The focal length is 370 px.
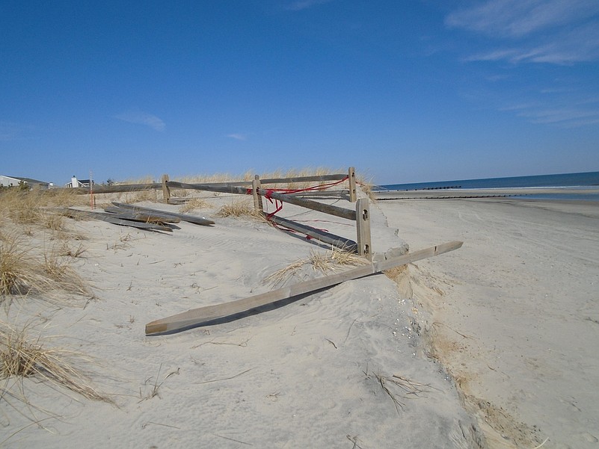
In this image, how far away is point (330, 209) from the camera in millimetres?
5422

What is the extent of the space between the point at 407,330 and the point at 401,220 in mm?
9075

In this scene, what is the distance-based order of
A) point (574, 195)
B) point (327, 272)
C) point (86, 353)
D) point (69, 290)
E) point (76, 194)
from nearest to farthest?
point (86, 353) → point (69, 290) → point (327, 272) → point (76, 194) → point (574, 195)

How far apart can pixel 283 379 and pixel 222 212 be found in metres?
7.01

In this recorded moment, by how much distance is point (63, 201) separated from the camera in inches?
338

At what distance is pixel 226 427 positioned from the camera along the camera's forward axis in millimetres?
2212

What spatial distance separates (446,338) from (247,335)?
2.47 metres

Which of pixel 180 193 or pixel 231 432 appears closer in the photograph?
pixel 231 432

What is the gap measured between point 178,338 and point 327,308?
4.99 ft

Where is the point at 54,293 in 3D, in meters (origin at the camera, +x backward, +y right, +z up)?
(-3.46, -2.29, -0.65)

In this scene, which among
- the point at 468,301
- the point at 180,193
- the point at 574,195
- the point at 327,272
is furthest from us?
the point at 574,195

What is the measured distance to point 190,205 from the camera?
10419 millimetres

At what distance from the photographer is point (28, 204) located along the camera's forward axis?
6.09 meters

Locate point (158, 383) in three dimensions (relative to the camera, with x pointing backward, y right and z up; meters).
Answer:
(-2.51, -0.96, -1.08)

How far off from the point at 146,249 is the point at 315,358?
3.49 meters

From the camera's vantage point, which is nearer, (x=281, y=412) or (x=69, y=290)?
(x=281, y=412)

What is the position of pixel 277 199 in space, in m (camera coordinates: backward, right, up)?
(-7.07, -0.41, 0.48)

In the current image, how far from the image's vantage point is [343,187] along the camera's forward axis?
15.9m

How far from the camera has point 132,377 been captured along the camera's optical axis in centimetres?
254

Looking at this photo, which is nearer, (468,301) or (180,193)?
(468,301)

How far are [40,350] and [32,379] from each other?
0.20 meters

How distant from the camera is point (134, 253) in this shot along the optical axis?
17.1 feet

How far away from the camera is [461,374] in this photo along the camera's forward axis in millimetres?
3718
